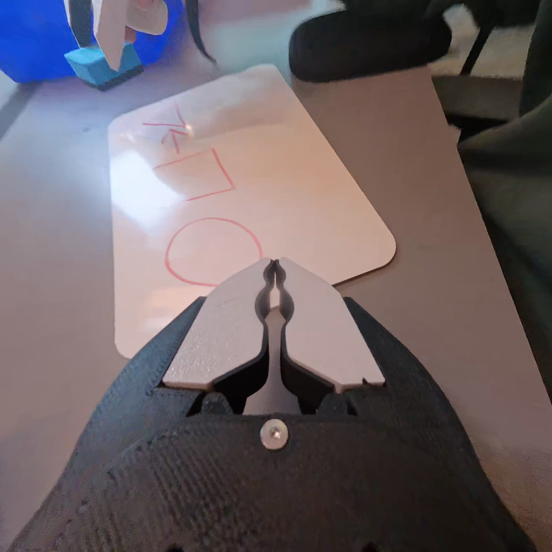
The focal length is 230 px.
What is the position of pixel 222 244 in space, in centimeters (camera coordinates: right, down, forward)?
(-4.7, -2.8, 20.3)

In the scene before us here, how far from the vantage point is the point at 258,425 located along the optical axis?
0.05 m

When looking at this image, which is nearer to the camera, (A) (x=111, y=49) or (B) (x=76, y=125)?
(A) (x=111, y=49)

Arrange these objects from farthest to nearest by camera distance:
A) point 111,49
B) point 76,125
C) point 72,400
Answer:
point 76,125 → point 111,49 → point 72,400

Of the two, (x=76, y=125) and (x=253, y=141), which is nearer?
(x=253, y=141)

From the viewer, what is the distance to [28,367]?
183 mm

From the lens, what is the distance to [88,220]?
9.39 inches

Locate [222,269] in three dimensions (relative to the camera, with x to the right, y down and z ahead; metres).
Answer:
(-0.044, -0.005, 0.193)

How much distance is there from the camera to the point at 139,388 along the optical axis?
6.2 cm

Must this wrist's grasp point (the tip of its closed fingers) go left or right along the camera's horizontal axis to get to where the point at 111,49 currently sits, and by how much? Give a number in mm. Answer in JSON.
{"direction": "left", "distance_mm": 142}

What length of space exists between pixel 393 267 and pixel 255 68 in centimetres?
32.5

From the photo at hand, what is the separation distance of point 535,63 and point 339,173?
0.545 ft

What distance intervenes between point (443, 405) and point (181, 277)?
7.32 inches

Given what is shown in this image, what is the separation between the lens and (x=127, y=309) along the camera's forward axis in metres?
0.19

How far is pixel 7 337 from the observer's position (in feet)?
0.64

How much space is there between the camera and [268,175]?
228 millimetres

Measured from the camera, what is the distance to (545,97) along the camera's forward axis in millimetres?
188

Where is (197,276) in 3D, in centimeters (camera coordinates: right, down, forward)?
(-6.6, 0.0, 19.4)

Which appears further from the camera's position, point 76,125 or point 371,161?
point 76,125

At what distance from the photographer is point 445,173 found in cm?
20.2

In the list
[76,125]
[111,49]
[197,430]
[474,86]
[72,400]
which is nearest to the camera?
[197,430]

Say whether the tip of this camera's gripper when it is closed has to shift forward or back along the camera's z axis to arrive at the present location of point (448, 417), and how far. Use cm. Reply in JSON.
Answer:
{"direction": "back", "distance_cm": 8.8}

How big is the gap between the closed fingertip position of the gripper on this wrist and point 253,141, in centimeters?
17.6

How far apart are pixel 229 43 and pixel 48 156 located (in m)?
0.30

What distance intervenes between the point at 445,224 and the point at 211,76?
1.148ft

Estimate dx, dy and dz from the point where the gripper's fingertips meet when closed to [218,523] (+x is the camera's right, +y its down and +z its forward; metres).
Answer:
(-0.009, 0.050, -0.106)

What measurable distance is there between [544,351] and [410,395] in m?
0.15
